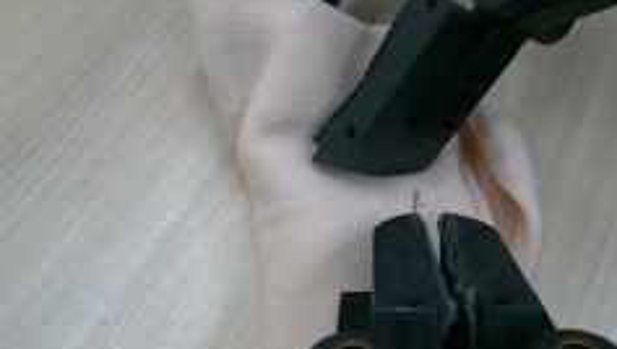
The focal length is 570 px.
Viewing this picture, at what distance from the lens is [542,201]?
0.460 feet

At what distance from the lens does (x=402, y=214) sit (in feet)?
0.332

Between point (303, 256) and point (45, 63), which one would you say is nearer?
point (303, 256)

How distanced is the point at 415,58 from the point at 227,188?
0.192ft

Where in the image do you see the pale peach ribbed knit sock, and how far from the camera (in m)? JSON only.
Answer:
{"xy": [290, 131], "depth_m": 0.111}

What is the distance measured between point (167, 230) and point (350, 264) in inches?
1.95

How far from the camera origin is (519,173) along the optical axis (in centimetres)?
11.5

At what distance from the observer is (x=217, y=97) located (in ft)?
0.452

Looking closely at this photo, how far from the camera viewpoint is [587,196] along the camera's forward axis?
141 millimetres

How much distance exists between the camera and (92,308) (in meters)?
0.123

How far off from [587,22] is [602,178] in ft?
0.187

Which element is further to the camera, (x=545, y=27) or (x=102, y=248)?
(x=102, y=248)

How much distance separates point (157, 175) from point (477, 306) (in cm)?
9.1

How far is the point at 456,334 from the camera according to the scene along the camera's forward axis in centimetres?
7.6

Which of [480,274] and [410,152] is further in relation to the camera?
[410,152]

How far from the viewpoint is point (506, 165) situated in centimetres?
11.7

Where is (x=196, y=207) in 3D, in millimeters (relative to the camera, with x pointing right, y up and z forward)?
(-25, -8, 136)

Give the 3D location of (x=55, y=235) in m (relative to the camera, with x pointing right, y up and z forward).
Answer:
(-0.055, -0.014, 0.131)
